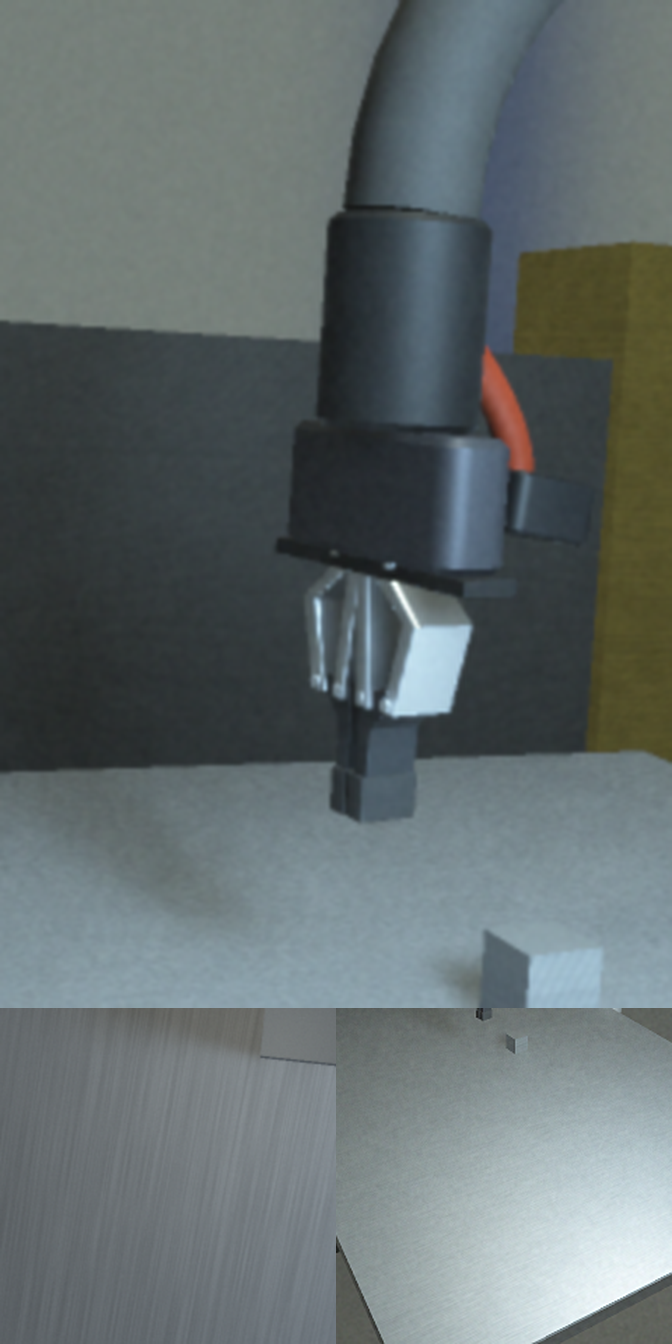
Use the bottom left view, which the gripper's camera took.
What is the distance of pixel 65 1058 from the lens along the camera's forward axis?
0.606 ft

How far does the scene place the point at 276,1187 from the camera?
183 millimetres

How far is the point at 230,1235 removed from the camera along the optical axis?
0.610 feet

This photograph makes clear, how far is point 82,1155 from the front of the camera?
0.188 metres
